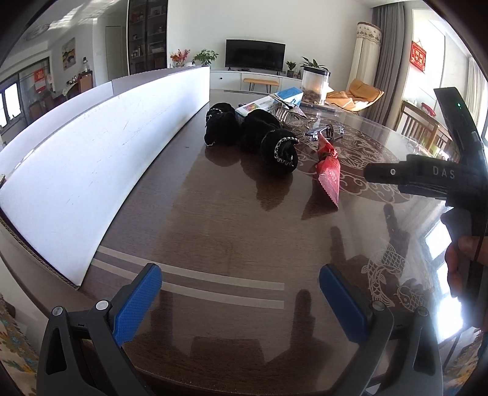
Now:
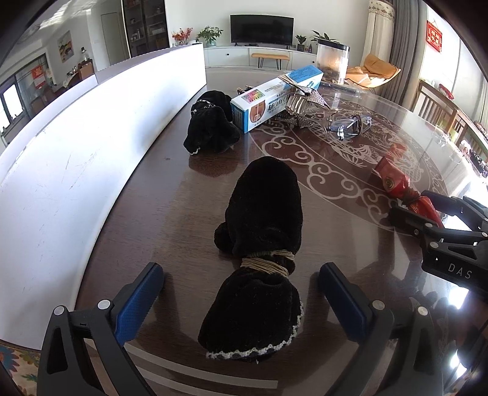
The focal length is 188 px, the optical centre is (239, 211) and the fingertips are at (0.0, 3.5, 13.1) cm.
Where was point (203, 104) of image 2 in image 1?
[216, 111]
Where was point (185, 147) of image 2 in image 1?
[204, 140]
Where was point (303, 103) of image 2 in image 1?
[288, 115]
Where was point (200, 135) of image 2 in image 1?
[217, 131]
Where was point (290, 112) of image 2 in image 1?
[279, 121]
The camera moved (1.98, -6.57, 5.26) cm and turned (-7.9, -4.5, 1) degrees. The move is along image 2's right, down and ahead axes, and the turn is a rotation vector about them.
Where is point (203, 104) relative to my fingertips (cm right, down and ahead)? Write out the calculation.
Match in image 1: (216, 111)
Lens distortion: large, but it has little effect on this depth
Corrected for the turn = (216, 111) rotated by (7.9, 4.5, -1) degrees = (227, 76)
Parallax in y = 76 - 104 = -28 px
Pixels from centre = 76 - 211 = -135 px
Depth = (focal length * move down - pixels from centre * move ahead) / parallax = (188 * (-6.57) - (-135) * 5.26) / (-28) = (-1235.16 - (-710.1)) / (-28) = -525.06 / (-28) = 18.8 cm
Right of the camera ≈ -4.2 cm
Down from the camera ≈ -12.3 cm
From the fingertips = (right, down, depth) - fingertips = (-4.2, -12.3, 18.8) - (0.0, 3.5, 13.1) = (-4.2, -15.8, 5.7) cm
Would the fingertips close on that exact spot? no
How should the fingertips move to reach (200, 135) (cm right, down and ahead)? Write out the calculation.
Match in image 1: (217, 131)
Lens distortion: too large to triangulate
Estimated depth ≈ 16.5 cm
Right of the camera ≈ -3.7 cm
Down from the camera ≈ -7.2 cm
From the fingertips = (right, down, depth) - fingertips = (-3.7, -7.2, 16.5) - (0.0, 3.5, 13.1) = (-3.7, -10.7, 3.4) cm
Would the fingertips close on that exact spot? no
